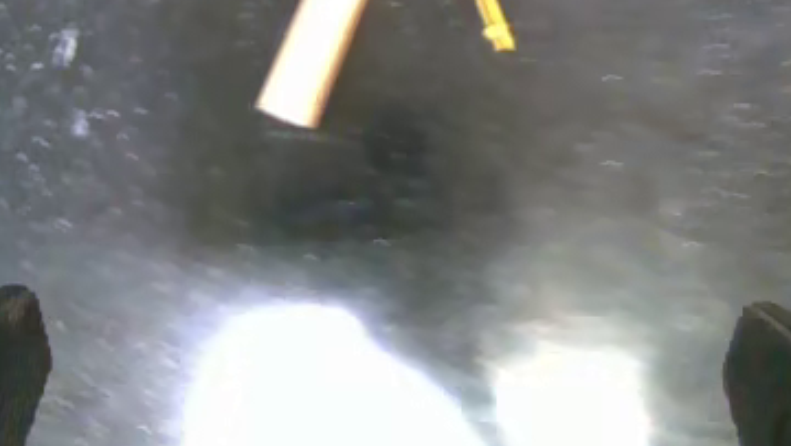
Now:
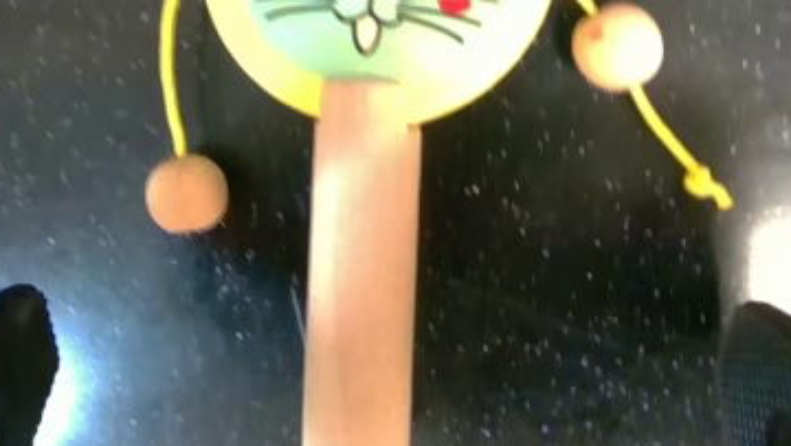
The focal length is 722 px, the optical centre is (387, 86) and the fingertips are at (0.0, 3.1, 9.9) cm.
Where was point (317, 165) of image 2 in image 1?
out of view
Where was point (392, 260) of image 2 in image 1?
[344, 18]
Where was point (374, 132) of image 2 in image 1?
out of view
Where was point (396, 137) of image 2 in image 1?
out of view
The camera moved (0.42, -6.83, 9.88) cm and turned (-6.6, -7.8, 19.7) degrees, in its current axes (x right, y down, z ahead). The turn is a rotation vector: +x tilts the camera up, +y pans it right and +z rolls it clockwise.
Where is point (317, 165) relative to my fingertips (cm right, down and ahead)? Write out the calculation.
Same point in image 1: out of view, so can't triangulate
Depth ≈ 10.0 cm
Right of the camera = (x - centre x) * depth / focal length = (317 - 387) * 10.0 / 722 = -1.0 cm
Down from the camera = (y - centre y) * depth / focal length = (165 - 86) * 10.0 / 722 = 1.1 cm
From the fingertips = (right, down, depth) - fingertips = (-1.0, 1.1, 10.0) - (0.0, 3.1, 9.9) = (-1.0, -2.0, 0.1) cm
Between the fingers? maybe
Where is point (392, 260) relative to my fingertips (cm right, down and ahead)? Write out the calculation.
Same point in image 1: (344, 18)
Lens distortion: small
With the camera's turn undone = (344, 18) rotated by (6.6, 7.8, -19.7) degrees = (406, -64)
Disparity in y = -64 - 260 = -324 px
Pixels from centre = -64 - 86 = -150 px
Depth = (focal length * move down - pixels from centre * move ahead) / disparity = (722 * (-6.83) - (-150) * 9.88) / (-324) = (-4931.26 - (-1482)) / (-324) = -3449.26 / (-324) = 10.6 cm
Right of the camera = (x - centre x) * depth / focal length = (392 - 387) * 10.6 / 722 = 0.1 cm
Down from the camera = (y - centre y) * depth / focal length = (260 - 86) * 10.6 / 722 = 2.6 cm
From the fingertips = (right, down, depth) - fingertips = (0.1, 2.6, 10.6) - (0.0, 3.1, 9.9) = (0.1, -0.5, 0.7) cm
Between the fingers? maybe
